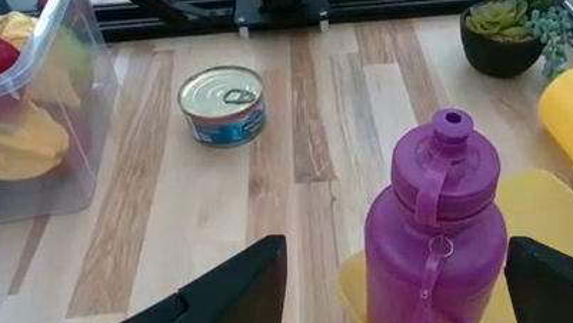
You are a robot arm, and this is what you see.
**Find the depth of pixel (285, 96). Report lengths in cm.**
54.0 centimeters

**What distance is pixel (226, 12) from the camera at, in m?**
0.650 meters

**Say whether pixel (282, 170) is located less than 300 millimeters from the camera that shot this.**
nope

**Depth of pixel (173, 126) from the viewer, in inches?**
20.7 inches

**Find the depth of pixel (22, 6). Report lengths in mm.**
543 millimeters

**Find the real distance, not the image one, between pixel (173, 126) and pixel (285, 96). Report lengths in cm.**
12.6 centimeters

